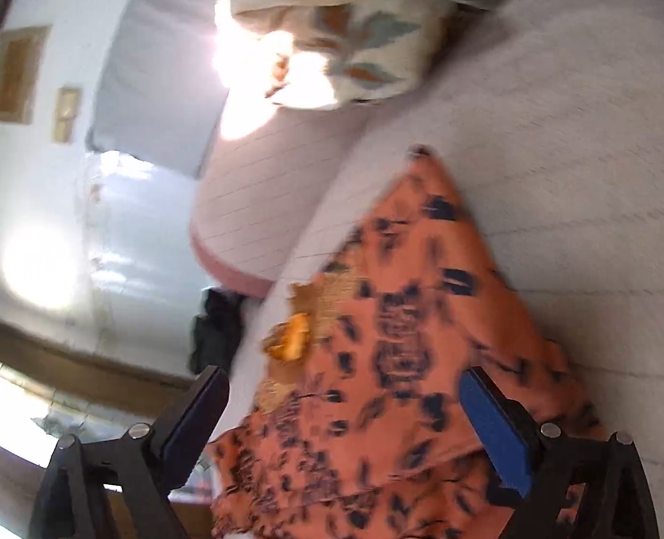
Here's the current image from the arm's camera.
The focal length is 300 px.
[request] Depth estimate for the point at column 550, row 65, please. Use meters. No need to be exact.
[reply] 0.13 m
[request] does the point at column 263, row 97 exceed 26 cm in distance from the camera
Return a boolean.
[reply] True
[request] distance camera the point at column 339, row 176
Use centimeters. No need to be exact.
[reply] 44 cm
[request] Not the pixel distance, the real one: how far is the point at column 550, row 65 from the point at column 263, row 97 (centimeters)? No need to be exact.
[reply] 39 cm
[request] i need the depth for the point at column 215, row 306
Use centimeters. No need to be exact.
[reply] 67 cm
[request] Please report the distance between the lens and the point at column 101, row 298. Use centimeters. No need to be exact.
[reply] 96 cm
